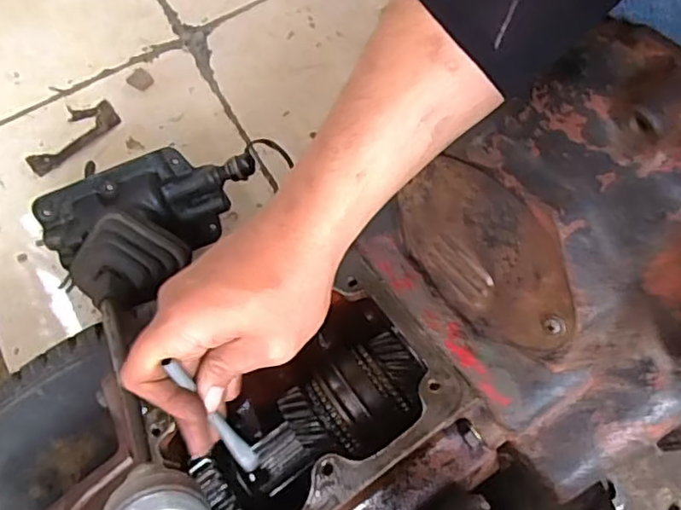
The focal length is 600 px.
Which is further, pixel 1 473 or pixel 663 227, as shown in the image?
pixel 1 473

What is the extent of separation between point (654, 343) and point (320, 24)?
73.6 centimetres

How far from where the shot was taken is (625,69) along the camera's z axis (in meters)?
0.327

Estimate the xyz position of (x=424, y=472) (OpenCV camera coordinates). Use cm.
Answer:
(5.7, 14.6, 40.7)

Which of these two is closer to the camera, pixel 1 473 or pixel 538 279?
pixel 538 279

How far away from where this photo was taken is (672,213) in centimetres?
31.4

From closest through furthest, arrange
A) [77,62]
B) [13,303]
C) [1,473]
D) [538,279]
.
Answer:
[538,279], [1,473], [13,303], [77,62]

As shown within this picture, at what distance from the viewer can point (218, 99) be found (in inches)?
34.70

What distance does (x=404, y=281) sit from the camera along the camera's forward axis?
1.413 ft

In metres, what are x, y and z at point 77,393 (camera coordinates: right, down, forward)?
(-0.228, 0.120, 0.523)

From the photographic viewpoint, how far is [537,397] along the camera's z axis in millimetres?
383

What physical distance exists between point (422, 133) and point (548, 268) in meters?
0.111

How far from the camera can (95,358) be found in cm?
53.4

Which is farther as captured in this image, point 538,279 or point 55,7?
point 55,7

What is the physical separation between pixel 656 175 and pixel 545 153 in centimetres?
6.1

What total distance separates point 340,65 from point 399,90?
2.065ft

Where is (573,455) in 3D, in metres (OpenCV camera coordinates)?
(0.148, 0.128, 0.385)

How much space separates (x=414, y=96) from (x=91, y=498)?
1.110 feet

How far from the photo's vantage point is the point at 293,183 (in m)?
0.331

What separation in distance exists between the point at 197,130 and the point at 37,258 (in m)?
0.274

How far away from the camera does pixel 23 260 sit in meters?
0.789

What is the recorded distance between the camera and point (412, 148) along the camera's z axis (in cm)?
31.5

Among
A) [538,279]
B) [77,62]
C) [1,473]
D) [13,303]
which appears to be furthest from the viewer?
[77,62]
